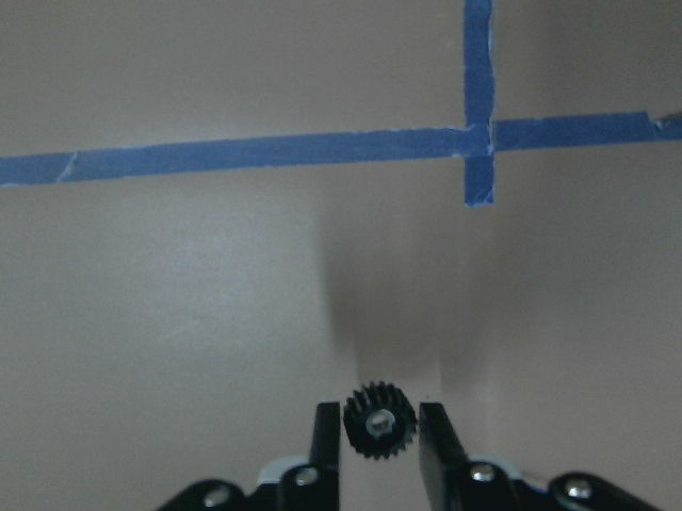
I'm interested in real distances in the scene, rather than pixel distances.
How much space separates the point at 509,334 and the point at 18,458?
197 millimetres

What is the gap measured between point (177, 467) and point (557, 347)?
151 millimetres

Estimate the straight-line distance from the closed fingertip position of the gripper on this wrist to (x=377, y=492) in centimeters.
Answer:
4.8

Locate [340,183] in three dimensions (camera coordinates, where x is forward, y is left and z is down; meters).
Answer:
(0.168, 0.001, -0.024)

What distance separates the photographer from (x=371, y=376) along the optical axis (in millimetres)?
183

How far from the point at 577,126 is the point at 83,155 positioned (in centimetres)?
16.5

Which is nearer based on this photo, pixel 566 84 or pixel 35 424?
pixel 566 84

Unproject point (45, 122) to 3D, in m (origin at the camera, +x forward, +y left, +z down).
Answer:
(0.167, 0.101, -0.045)

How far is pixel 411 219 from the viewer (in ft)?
0.56

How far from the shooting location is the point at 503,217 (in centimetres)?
16.9

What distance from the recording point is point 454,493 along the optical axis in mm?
112

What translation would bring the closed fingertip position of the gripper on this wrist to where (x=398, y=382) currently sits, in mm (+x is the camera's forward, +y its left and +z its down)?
(23, -8, -11)

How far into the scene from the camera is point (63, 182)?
171 mm

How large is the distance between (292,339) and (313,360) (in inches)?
0.44

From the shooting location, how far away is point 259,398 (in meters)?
0.19

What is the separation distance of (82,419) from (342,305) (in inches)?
4.38

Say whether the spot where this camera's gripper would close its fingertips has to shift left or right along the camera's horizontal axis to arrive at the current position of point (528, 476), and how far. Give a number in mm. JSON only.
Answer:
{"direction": "right", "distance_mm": 59}

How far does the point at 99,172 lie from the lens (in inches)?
6.70

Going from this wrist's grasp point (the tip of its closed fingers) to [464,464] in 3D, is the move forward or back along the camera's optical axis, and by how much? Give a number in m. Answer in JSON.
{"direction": "back", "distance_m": 0.042}

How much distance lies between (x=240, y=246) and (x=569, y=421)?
0.450 feet

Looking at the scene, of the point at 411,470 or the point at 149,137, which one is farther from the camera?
the point at 411,470

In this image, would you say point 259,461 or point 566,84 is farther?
point 259,461

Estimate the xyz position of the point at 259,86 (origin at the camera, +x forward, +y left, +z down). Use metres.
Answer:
(0.163, 0.027, -0.055)

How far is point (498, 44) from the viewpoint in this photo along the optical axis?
6.19 inches

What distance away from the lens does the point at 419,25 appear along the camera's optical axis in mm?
157
